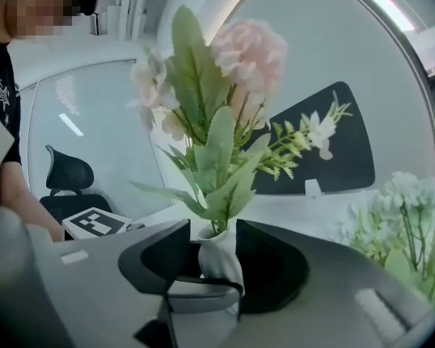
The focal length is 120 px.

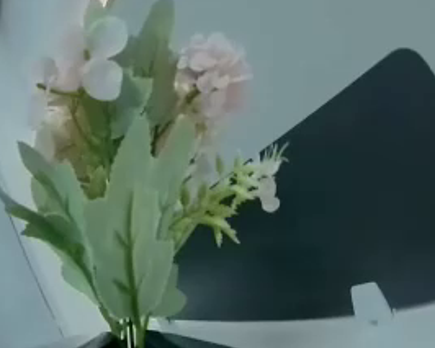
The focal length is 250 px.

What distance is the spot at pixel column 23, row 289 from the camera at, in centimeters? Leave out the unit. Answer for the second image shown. 65.2
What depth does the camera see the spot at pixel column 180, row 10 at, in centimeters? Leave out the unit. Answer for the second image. 53.8
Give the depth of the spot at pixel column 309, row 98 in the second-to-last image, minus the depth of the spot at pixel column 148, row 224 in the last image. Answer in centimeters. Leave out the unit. 11.6
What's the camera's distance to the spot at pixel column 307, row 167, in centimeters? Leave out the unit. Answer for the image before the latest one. 27.9
